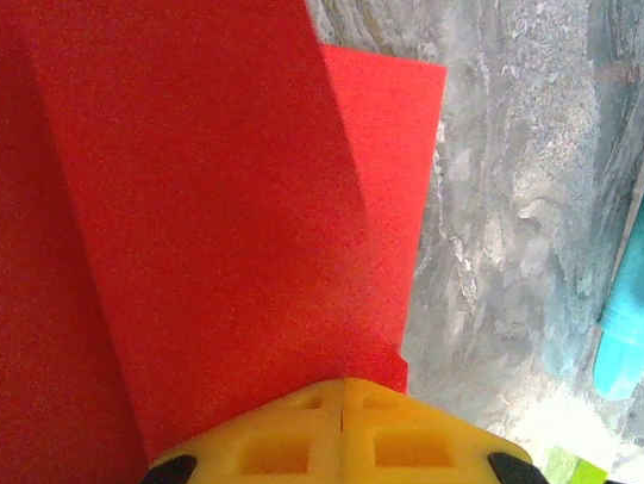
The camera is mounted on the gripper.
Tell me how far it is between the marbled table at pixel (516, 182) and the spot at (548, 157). ~0.021 metres
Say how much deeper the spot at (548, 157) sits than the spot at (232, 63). ~0.081 metres
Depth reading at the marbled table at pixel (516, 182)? ~0.130 metres
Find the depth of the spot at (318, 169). ~0.075 metres
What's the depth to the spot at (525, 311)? ~0.166 metres
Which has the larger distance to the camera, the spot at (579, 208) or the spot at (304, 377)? the spot at (579, 208)
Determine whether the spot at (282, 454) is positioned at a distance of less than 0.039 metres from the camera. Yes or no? no
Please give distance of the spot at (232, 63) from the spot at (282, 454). ~0.057 metres
